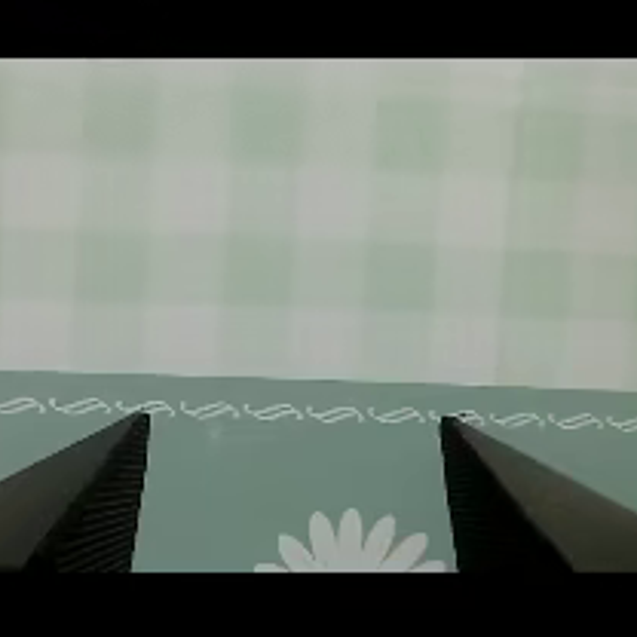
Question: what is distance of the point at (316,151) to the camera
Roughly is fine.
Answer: 389 millimeters

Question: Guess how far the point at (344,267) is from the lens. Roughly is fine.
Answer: 395 millimeters

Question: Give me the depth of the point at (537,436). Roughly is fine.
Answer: 409 millimeters

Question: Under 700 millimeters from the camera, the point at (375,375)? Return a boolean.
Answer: true

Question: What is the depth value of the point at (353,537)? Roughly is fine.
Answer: 402 millimeters

